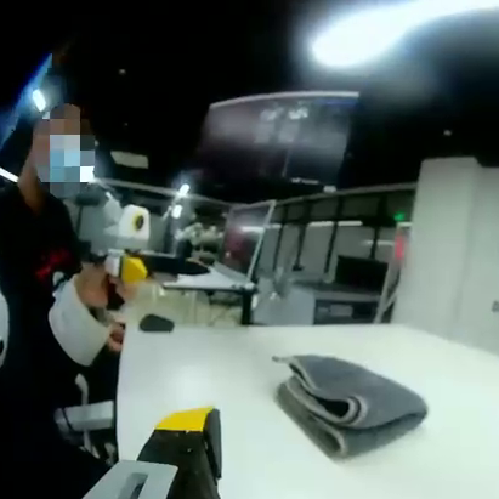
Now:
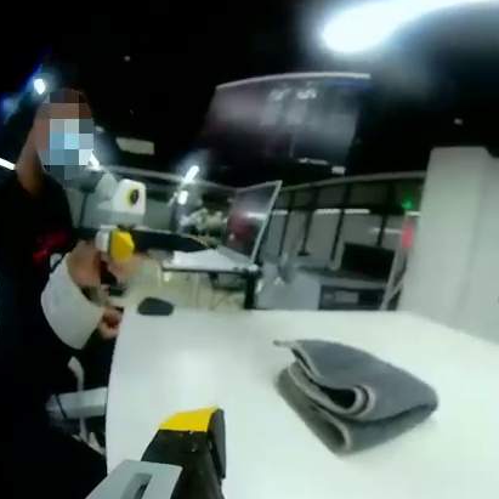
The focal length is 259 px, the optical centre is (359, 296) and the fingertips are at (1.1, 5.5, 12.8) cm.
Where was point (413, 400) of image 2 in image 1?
[403, 409]
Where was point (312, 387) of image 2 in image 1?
[310, 399]
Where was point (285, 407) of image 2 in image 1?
[285, 419]
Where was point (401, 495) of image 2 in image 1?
[393, 496]
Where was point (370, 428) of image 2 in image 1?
[363, 434]
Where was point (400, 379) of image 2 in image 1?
[390, 390]
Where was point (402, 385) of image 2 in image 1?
[393, 395]
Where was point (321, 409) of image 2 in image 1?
[317, 419]
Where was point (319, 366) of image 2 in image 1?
[316, 379]
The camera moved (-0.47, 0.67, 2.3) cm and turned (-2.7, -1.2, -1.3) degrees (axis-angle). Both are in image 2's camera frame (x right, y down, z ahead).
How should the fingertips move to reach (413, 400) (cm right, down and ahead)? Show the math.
In image 1: (403, 409)
Lens distortion: small
With the camera's turn undone = (403, 409) rotated by (2.7, 1.2, 1.3) degrees = (405, 396)
Shift in x = 405 - 413 = -8 px, too small to triangulate
Depth by eye ~ 30.3 cm
Right of the camera ~ 6.8 cm
Down from the camera ~ 13.0 cm
From the fingertips = (right, down, depth) - fingertips = (6.8, 13.0, 30.3) - (1.1, 5.5, 12.8) = (5.7, 7.5, 17.5) cm
Would the fingertips close on that exact spot? no
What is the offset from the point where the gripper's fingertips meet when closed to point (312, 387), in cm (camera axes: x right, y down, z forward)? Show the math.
In image 1: (310, 399)
Lens distortion: small
With the camera's turn undone = (310, 399) rotated by (2.7, 1.2, 1.3) degrees = (314, 384)
Shift in y = 384 - 387 = -3 px, too small to triangulate
Depth by eye ~ 31.3 cm
Right of the camera ~ -6.0 cm
Down from the camera ~ 11.7 cm
From the fingertips = (right, down, depth) - fingertips = (-6.0, 11.7, 31.3) - (1.1, 5.5, 12.8) = (-7.1, 6.2, 18.5) cm
Would the fingertips close on that exact spot? no
